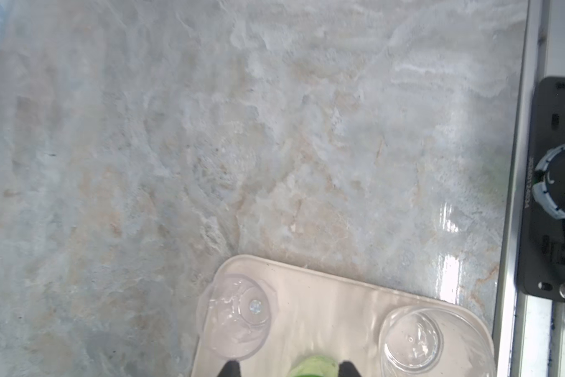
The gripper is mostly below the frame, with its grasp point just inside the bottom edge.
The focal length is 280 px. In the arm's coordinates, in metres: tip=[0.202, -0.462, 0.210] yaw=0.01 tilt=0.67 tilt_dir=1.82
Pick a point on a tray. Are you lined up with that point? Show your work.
Tray: at (330, 296)
Going straight down, the gripper lands at: (329, 303)
Offset right in the image: about 0.002 m
Offset up in the image: about 0.006 m
Image right, in the arm's axes = (cos(yaw), sin(yaw)) = (cos(0.01), sin(0.01)) = (1.000, 0.010)
Image up, in the arm's axes = (-sin(yaw), cos(yaw)) = (-0.010, 1.000)
Move = offset right * image right + offset up * image up = 0.002 * (1.000, 0.010) + 0.006 * (-0.010, 1.000) = (0.002, 0.006) m
Target = tip + move = (0.202, -0.462) + (0.002, 0.006) = (0.204, -0.456) m
Distance to move = sqrt(0.002^2 + 0.006^2) = 0.006 m
Lined up (within 0.02 m)? 0.006 < 0.02, so yes
